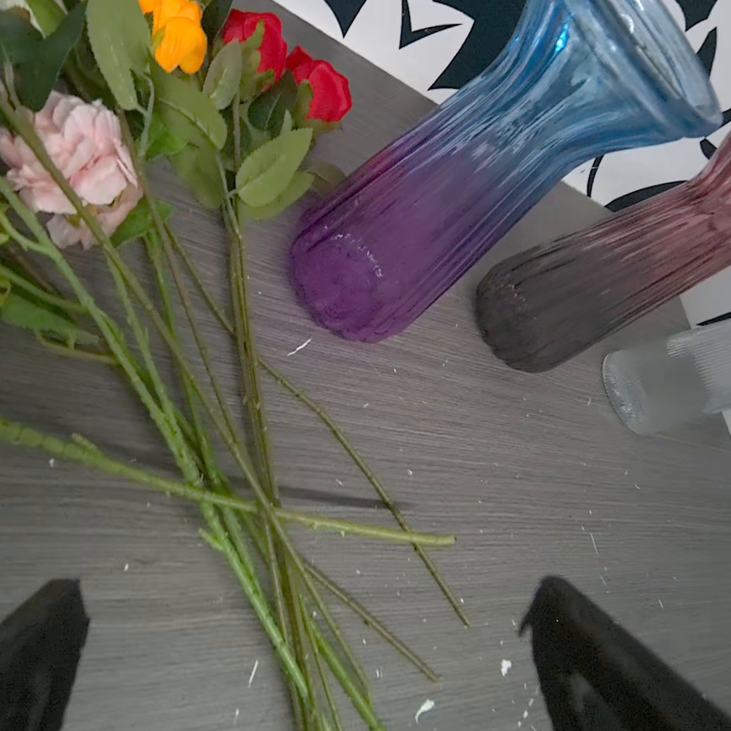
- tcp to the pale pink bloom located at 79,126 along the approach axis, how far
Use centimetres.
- Estimated 18.3 centimetres.
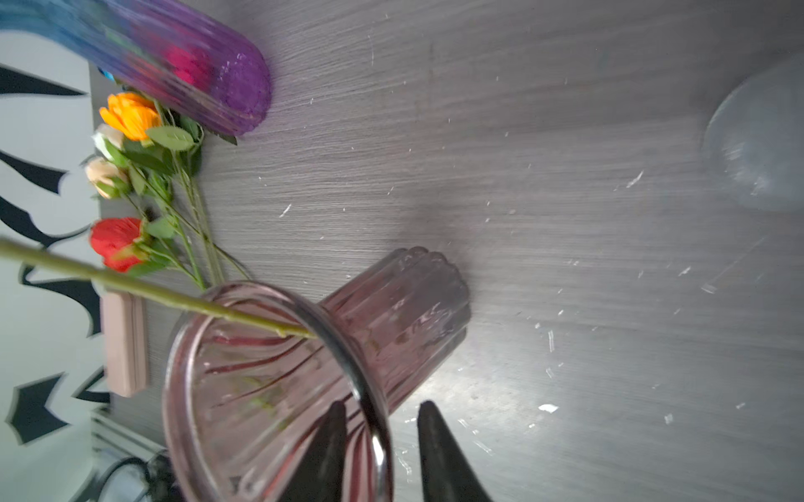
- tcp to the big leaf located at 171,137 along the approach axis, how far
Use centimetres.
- Estimated 33.0 centimetres.
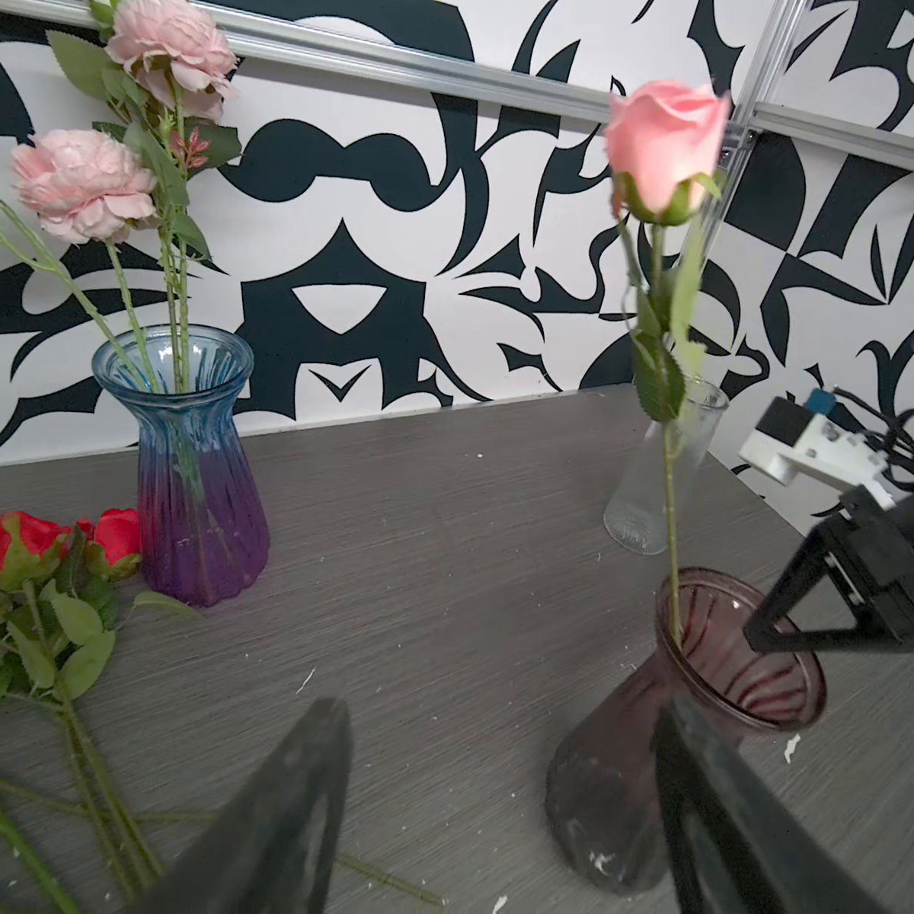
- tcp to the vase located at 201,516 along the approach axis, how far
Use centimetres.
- Estimated 28.9 centimetres.
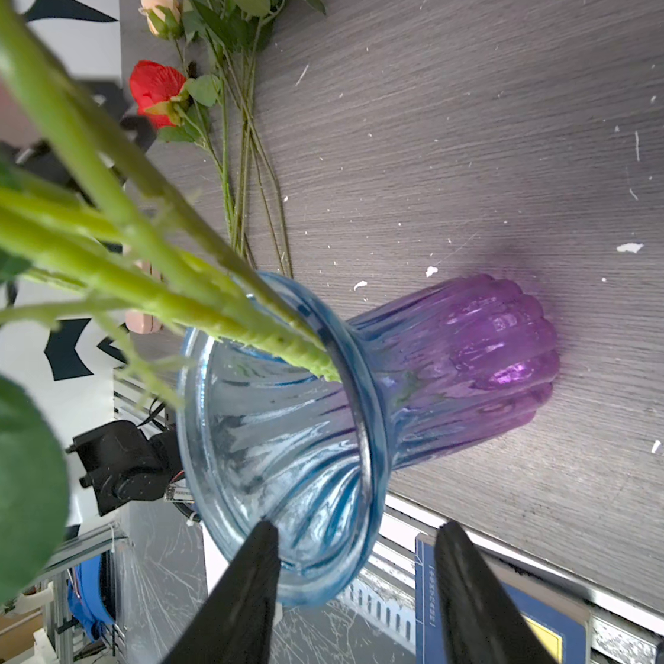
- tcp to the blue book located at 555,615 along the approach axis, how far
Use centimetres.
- Estimated 9.5 centimetres.
